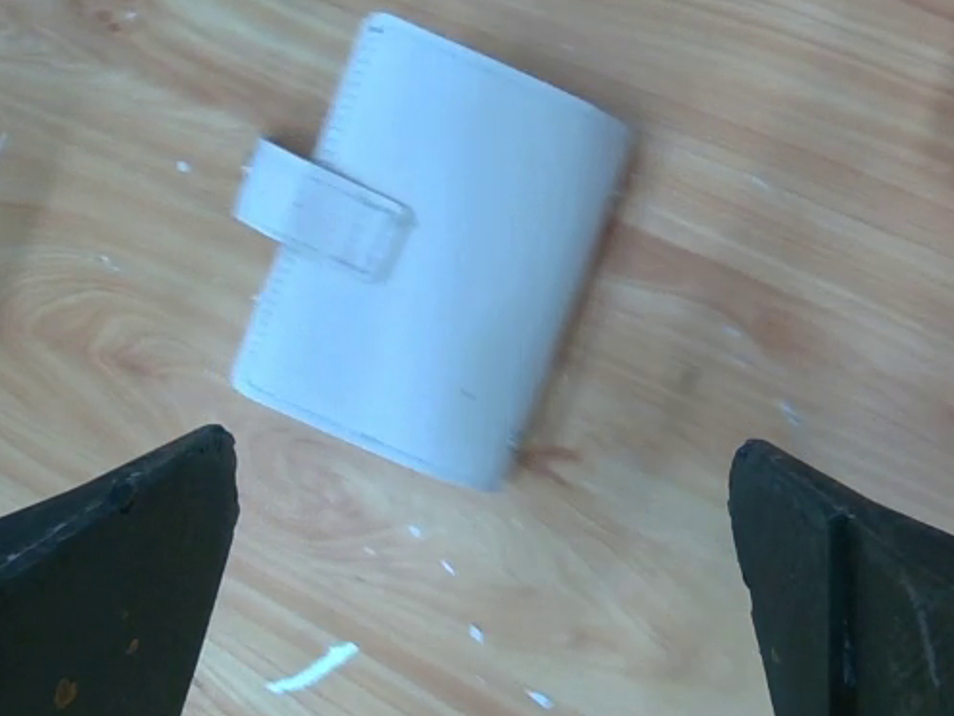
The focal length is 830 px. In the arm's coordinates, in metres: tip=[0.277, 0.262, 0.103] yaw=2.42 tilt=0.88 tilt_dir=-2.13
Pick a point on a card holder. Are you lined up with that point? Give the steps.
Card holder: pixel (434, 223)
Going straight down, the gripper lands at: (556, 407)
Error right in the picture: about -0.025 m
Error up in the picture: about 0.048 m
Picture right, in the arm's axes = (cos(yaw), sin(yaw)) = (cos(2.42), sin(2.42)) = (-0.751, 0.661)
Picture up, in the arm's axes = (-sin(yaw), cos(yaw)) = (-0.661, -0.751)
Move = error right * picture right + error up * picture up = -0.025 * (-0.751, 0.661) + 0.048 * (-0.661, -0.751) = (-0.013, -0.053) m
Target = tip + move = (0.277, 0.262) + (-0.013, -0.053) = (0.264, 0.209) m
Distance to move = sqrt((-0.013)^2 + (-0.053)^2) = 0.055 m
Lined up (within 0.02 m)? 0.055 >= 0.02, so no
